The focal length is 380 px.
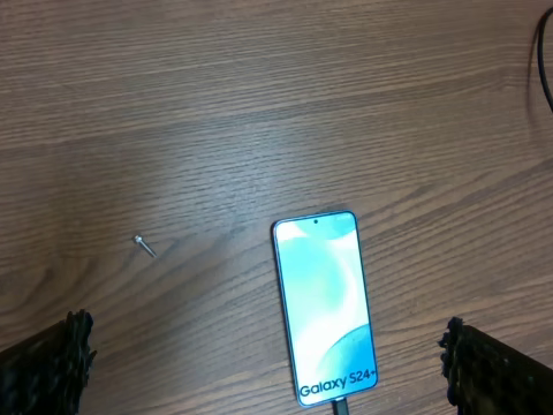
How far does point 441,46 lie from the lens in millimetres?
366

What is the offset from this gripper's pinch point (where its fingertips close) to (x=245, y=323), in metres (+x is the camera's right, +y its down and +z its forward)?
(-0.023, 0.062, 0.213)

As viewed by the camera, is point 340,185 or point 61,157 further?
point 340,185

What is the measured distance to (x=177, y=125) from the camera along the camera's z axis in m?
0.299

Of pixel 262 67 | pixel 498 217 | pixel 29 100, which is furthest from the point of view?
pixel 498 217

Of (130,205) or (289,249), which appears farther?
(289,249)

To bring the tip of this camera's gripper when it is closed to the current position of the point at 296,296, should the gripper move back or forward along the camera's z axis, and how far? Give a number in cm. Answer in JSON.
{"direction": "forward", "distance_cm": 21.6}

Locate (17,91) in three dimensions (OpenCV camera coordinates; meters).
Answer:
(-0.190, -0.085, 0.269)

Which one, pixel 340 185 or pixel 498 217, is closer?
pixel 340 185

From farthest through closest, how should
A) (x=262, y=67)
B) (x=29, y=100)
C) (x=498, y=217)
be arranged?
1. (x=498, y=217)
2. (x=262, y=67)
3. (x=29, y=100)

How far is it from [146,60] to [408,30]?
24.3 cm

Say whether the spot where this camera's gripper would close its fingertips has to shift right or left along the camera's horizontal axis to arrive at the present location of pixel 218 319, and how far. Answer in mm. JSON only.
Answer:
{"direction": "left", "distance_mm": 45}

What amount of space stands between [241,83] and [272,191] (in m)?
0.094

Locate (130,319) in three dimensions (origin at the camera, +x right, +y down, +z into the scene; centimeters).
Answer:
(-11.2, 8.6, 28.5)

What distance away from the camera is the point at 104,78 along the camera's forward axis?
28.5 centimetres

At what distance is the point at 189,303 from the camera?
0.974 feet

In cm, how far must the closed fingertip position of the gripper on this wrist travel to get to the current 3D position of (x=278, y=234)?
21.3

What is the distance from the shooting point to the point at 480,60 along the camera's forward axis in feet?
1.240

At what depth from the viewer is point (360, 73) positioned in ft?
1.122

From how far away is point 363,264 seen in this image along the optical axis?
1.106 ft

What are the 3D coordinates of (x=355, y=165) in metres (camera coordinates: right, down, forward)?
(0.071, -0.038, 0.338)

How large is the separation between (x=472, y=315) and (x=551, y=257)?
113mm

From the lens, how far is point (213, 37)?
0.308 meters

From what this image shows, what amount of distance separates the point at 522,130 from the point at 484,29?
0.111 metres

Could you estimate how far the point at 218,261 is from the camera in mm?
304

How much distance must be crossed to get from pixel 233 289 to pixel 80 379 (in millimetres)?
212

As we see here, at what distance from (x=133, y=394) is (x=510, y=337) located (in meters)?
0.359
